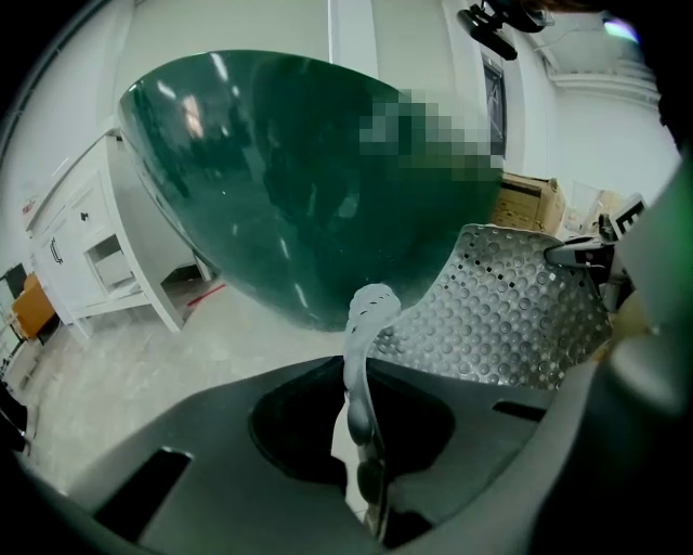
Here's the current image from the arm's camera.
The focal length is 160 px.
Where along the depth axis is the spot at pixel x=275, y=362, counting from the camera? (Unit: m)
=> 0.314 m
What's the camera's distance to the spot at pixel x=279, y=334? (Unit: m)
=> 0.379 m
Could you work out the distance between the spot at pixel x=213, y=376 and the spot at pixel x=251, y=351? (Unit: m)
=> 0.105 m
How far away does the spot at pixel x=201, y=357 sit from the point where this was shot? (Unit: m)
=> 0.299 m
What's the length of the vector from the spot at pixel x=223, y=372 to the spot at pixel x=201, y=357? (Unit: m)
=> 0.088 m
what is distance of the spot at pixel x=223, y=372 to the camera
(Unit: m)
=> 0.279 m
